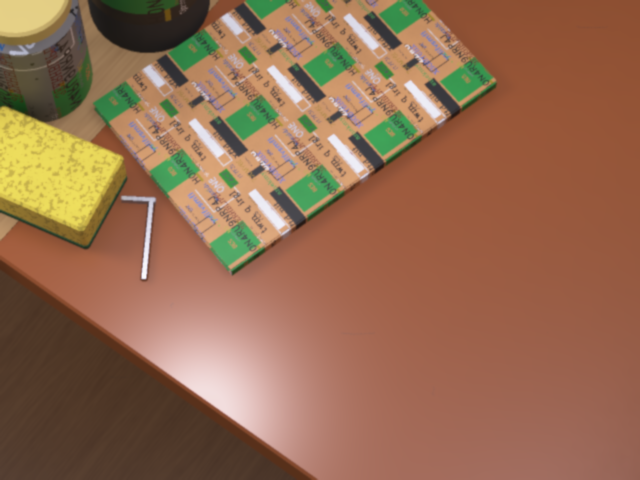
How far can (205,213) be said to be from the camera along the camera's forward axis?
1.234m

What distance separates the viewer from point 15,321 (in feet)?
7.140

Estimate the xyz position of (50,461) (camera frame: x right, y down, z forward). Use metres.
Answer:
(-0.314, 0.258, 2.108)

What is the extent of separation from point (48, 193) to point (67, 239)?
3.7 cm

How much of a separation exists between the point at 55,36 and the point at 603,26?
400mm

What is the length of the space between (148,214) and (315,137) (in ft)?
0.420

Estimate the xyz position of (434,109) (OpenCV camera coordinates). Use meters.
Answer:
(0.080, -0.092, 1.268)

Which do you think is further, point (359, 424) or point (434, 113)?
point (434, 113)

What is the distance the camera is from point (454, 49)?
50.68 inches

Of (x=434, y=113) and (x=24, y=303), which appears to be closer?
(x=434, y=113)

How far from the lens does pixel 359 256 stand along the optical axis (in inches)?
48.59

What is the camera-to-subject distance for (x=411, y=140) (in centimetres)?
125.8

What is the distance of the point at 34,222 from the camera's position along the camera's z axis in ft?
4.027

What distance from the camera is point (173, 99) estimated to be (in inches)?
49.93

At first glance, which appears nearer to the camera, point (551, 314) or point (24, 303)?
point (551, 314)

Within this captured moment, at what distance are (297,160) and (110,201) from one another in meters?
0.132

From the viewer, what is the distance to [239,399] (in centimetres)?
119.2
